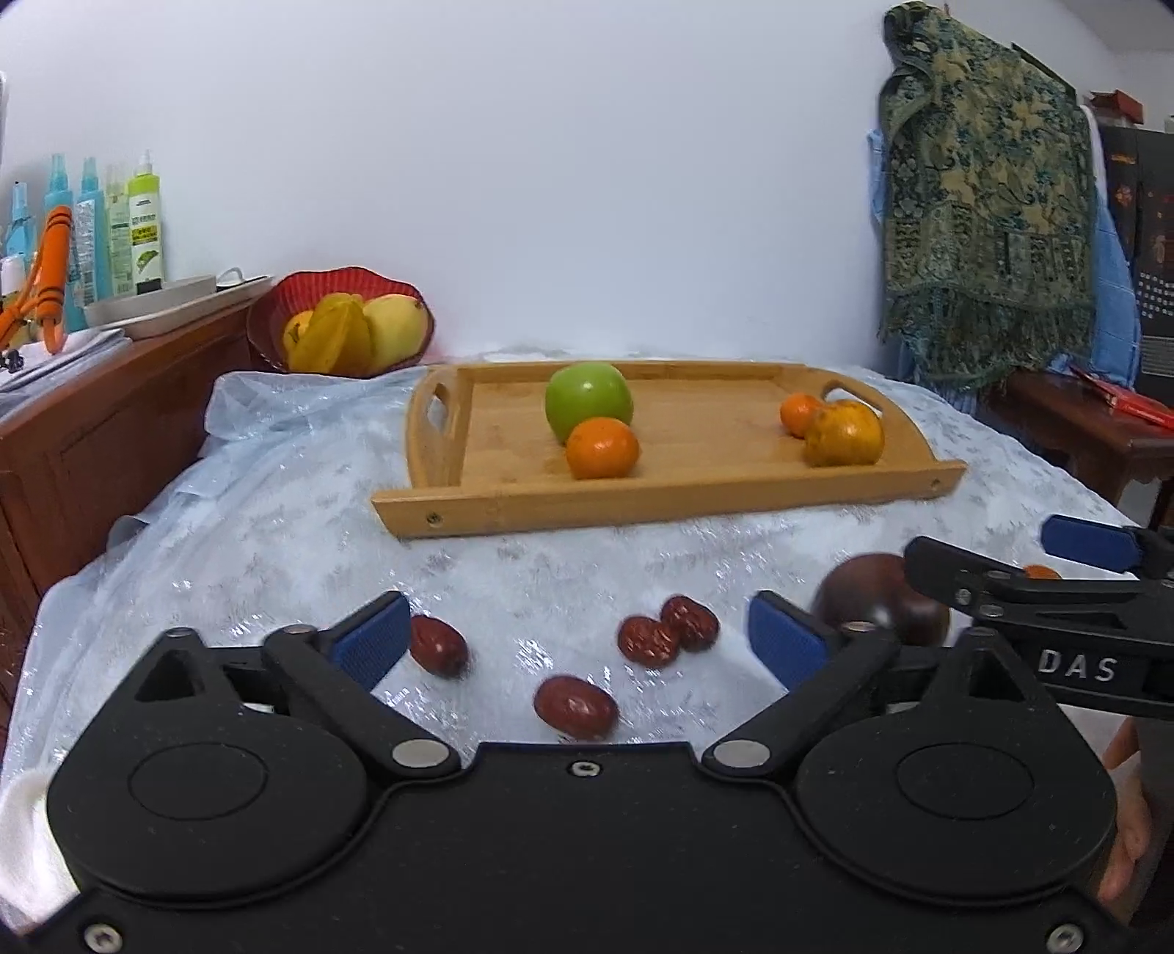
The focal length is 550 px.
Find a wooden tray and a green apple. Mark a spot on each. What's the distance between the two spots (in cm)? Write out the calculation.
Wooden tray: pixel (486, 468), depth ≈ 34.1 cm
Green apple: pixel (588, 389), depth ≈ 34.9 cm
Offset across the image ≈ 8.2 cm
Depth offset = 34.9 - 34.1 = 0.8 cm
Distance = √(offset across the image² + depth offset²) = √(8.2² + 0.8²) = 8.2 cm
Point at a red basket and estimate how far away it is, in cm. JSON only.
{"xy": [299, 289], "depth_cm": 59.7}
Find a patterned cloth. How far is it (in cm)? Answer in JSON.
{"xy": [992, 207], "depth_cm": 65.2}
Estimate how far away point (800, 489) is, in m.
0.301
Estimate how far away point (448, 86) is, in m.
0.589
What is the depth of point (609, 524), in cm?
29.2
